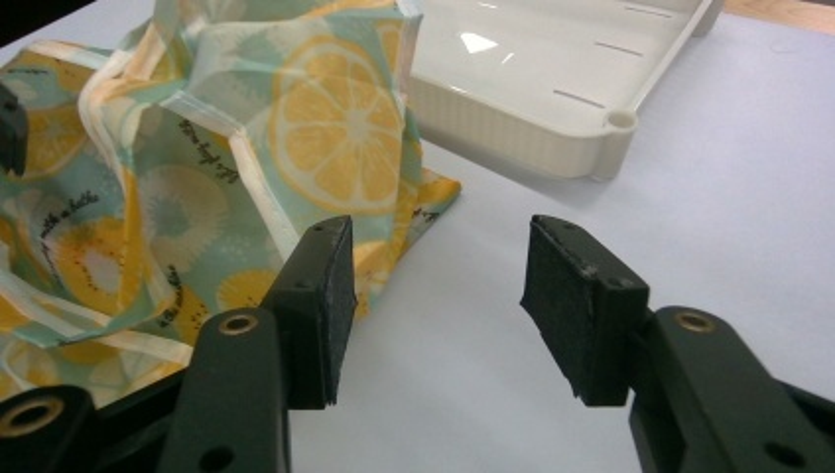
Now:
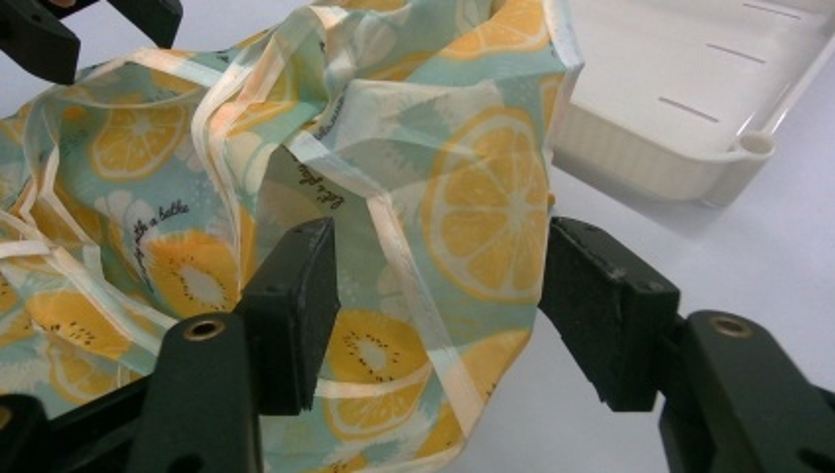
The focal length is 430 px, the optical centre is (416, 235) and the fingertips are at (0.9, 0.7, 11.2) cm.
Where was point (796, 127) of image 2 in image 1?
[664, 105]
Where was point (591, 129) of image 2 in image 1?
[487, 119]
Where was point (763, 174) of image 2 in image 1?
[635, 147]
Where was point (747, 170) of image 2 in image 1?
[619, 144]
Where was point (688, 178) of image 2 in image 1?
[572, 155]
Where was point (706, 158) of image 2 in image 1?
[580, 135]
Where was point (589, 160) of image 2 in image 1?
[492, 148]
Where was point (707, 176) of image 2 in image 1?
[588, 152]
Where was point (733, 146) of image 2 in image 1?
[604, 124]
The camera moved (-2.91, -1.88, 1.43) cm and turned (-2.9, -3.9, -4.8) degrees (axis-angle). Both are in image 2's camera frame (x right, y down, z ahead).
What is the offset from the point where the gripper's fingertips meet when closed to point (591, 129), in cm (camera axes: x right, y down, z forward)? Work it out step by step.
In image 1: (487, 119)
Lens distortion: small
Corrected for the turn = (487, 119) rotated by (2.9, 3.9, 4.8) degrees = (529, 101)
Shift in x = 529 - 591 = -62 px
Pixels from centre = 529 - 416 = 113 px
Depth = (focal length · move right - pixels from centre · move ahead) / shift = (430 · (-2.91) - 113 · 1.43) / (-62) = (-1251.3 - 161.59) / (-62) = -1412.89 / (-62) = 22.8 cm
Right of the camera = (x - centre x) · depth / focal length = (591 - 416) · 22.8 / 430 = 9.3 cm
Down from the camera = (y - centre y) · depth / focal length = (129 - 235) · 22.8 / 430 = -5.6 cm
Offset = (right, down, depth) - fingertips = (9.3, -5.6, 22.8) - (0.9, 0.7, 11.2) = (8.4, -6.3, 11.6) cm
Between the fingers? no
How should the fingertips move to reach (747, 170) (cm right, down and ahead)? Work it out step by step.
In image 1: (619, 144)
Lens distortion: small
Corrected for the turn = (619, 144) rotated by (2.9, 3.9, 4.8) degrees = (667, 137)
Shift in x = 667 - 747 = -80 px
Pixels from centre = 667 - 416 = 251 px
Depth = (focal length · move right - pixels from centre · move ahead) / shift = (430 · (-2.91) - 251 · 1.43) / (-80) = (-1251.3 - 358.93) / (-80) = -1610.23 / (-80) = 20.1 cm
Right of the camera ≈ 15.7 cm
Down from the camera ≈ -3.1 cm
Offset = (right, down, depth) - fingertips = (15.7, -3.1, 20.1) - (0.9, 0.7, 11.2) = (14.8, -3.8, 8.9) cm
Between the fingers? no
